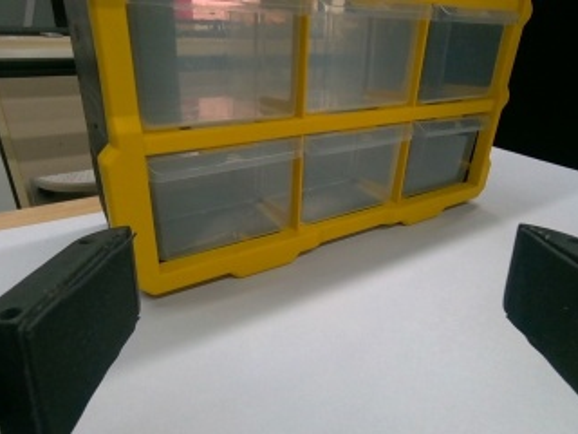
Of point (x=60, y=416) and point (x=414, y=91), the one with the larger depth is point (x=414, y=91).
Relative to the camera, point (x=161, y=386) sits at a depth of 21.8 cm.
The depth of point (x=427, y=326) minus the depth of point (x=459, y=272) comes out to -6.1 cm.
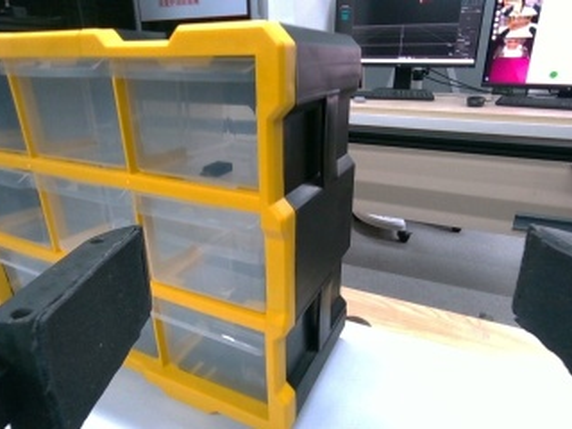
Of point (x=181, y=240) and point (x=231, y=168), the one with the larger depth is point (x=181, y=240).
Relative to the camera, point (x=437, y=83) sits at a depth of 178.7 cm.
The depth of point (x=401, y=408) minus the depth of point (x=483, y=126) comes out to -85.3 cm.
